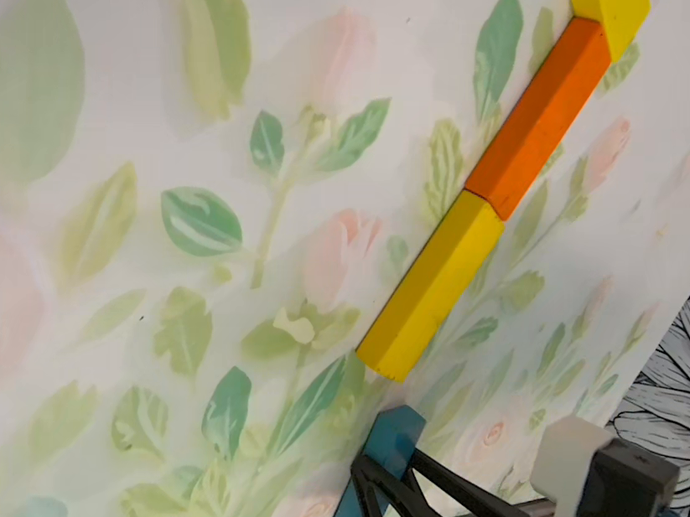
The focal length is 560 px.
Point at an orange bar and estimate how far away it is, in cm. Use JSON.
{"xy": [576, 64], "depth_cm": 24.9}
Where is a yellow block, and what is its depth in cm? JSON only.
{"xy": [464, 239], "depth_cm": 25.1}
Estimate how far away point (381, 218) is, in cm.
22.8
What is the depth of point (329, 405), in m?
0.267
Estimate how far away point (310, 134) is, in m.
0.188
